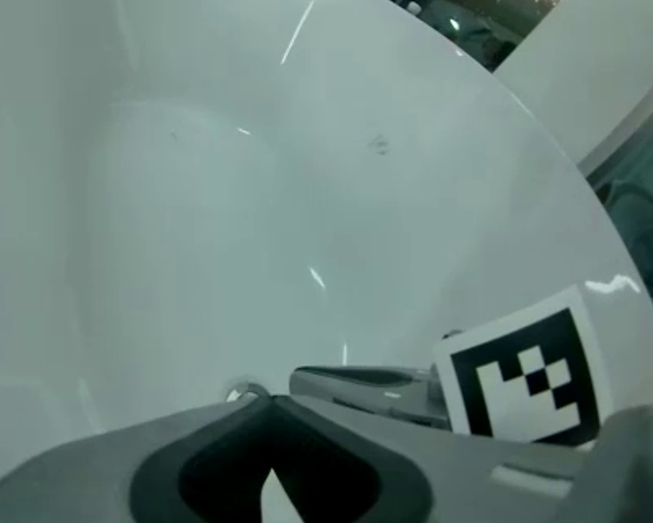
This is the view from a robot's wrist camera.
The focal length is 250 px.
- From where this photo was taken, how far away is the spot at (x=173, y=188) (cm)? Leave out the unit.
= 38
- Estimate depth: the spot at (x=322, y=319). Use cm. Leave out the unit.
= 41
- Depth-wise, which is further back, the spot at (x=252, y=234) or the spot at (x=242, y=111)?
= spot at (x=242, y=111)
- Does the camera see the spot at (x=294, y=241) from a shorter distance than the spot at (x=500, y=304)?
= No
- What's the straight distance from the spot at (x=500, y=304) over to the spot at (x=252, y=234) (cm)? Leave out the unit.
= 40
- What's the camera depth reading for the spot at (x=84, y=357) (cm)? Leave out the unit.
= 19
